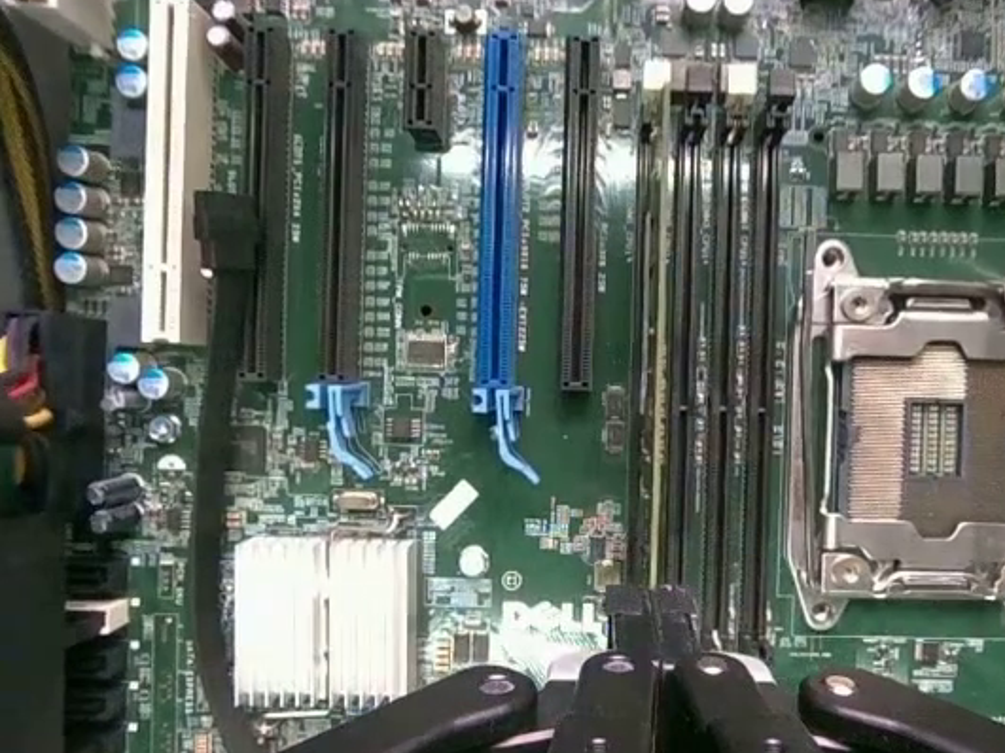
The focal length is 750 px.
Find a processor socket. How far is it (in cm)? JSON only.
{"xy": [932, 386], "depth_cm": 19.7}
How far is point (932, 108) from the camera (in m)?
0.199
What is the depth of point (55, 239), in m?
0.191
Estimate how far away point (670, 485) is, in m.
0.196
